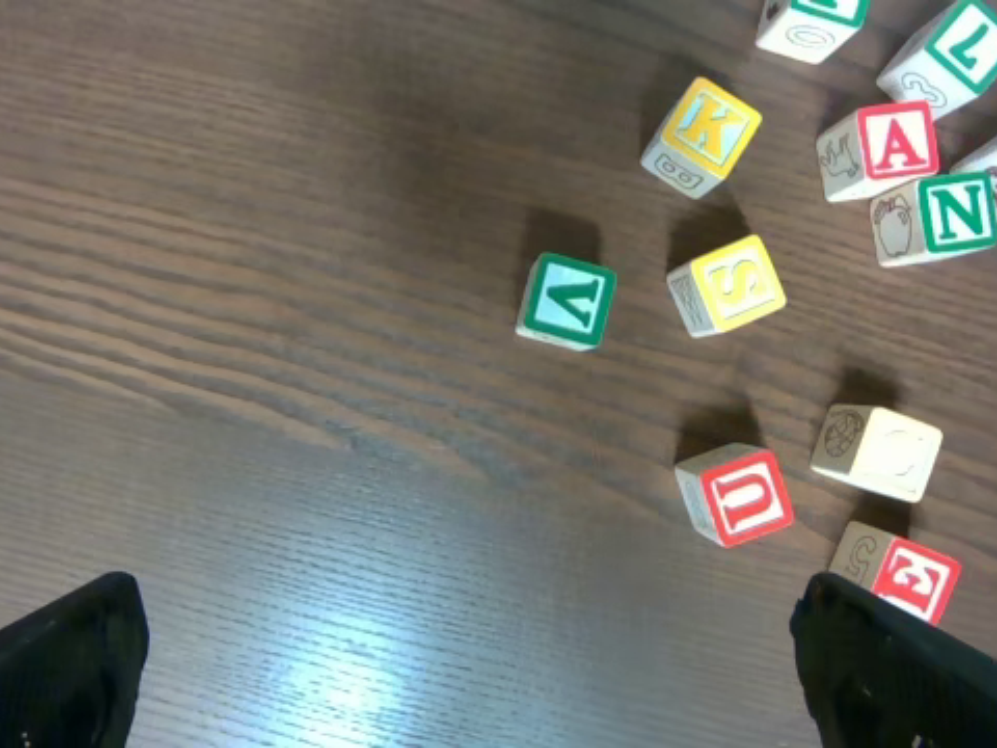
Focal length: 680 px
Teleop check — nudging the hand 40 cm forward, would it still be short of the green-edged wooden cube seen at x=572, y=287?

no

In which direction and by how much should the end effector translate sideways to align with the yellow block seen at x=711, y=127?

That's 9.6 cm right.

How much do I need to move up or down, in my own frame, to center the gripper on the yellow block seen at x=711, y=127?

It's 4.4 cm up.

how much further forward from the gripper tips to the yellow block seen at x=711, y=127

20.6 cm or so.

Lateral offset direction of the green-edged wooden cube seen at x=572, y=287 relative to the TCP: left or right?

Right!

